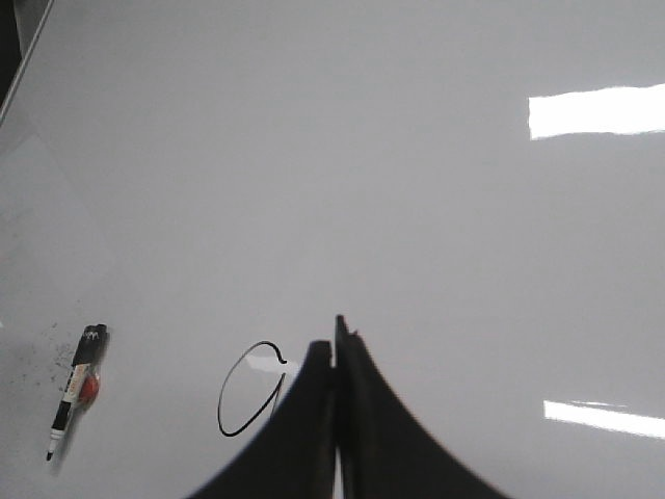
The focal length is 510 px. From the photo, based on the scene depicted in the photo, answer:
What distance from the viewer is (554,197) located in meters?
0.421

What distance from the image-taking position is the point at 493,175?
45.2cm

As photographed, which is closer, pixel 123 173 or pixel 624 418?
pixel 624 418

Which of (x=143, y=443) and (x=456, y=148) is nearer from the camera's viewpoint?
(x=456, y=148)

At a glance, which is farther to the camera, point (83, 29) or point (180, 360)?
point (83, 29)

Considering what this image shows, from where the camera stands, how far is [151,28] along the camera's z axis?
0.778 meters

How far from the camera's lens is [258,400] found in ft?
1.576

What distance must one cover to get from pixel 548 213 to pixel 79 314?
51.7 centimetres

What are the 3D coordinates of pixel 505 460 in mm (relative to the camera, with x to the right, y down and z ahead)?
(124, 157, 363)

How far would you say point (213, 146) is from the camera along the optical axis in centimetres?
62.2

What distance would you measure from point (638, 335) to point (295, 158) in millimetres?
359

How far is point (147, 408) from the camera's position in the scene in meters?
0.527

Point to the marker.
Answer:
(76, 390)

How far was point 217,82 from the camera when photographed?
66.4 cm

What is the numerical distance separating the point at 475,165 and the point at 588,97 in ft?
0.351

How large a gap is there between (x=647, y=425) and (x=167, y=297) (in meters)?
0.450

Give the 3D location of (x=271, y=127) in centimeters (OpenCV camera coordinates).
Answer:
(-6.7, -12.8, 59.4)

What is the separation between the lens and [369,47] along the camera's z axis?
575mm
